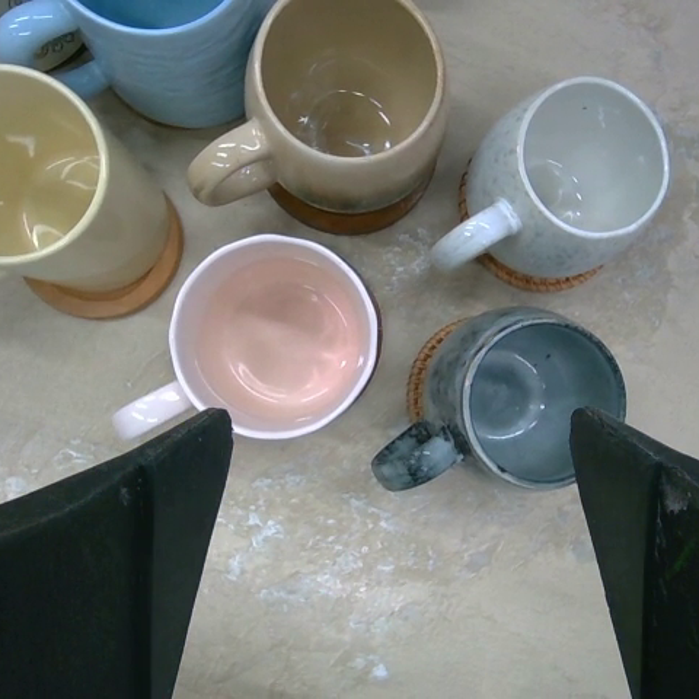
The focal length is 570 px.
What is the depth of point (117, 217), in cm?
25.1
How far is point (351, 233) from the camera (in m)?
0.345
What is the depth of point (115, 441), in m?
0.327
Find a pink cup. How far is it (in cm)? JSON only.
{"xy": [273, 334], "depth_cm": 33.0}
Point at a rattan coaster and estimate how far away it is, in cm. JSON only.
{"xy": [105, 305], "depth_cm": 32.0}
